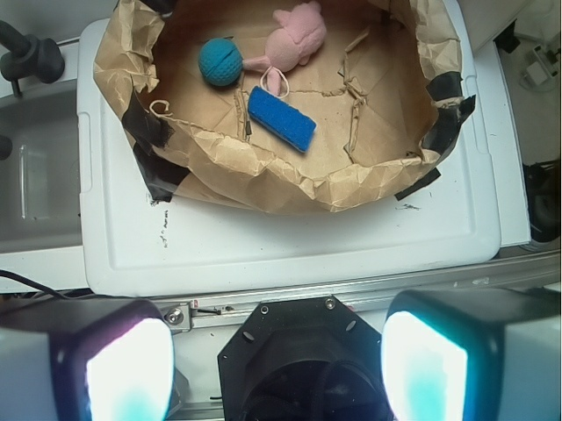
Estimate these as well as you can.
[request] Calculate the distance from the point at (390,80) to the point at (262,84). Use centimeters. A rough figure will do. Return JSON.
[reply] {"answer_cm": 13}
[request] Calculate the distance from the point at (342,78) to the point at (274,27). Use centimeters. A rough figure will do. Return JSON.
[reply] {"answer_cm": 9}
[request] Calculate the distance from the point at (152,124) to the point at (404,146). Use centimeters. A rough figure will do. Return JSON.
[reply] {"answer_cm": 24}
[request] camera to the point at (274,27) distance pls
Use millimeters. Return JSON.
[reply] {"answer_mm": 304}
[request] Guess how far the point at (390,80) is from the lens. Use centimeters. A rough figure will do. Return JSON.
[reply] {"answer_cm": 29}
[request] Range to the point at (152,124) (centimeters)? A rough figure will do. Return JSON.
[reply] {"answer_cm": 19}
